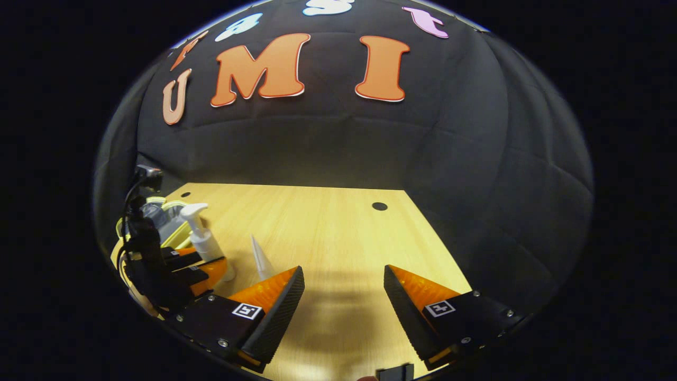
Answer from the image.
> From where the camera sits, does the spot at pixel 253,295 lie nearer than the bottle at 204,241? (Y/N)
Y
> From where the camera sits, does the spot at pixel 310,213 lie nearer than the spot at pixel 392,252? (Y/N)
N
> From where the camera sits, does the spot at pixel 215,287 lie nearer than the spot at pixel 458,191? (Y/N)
Y
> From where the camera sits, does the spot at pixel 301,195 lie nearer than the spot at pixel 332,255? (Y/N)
N
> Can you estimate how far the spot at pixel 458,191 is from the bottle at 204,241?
783 mm
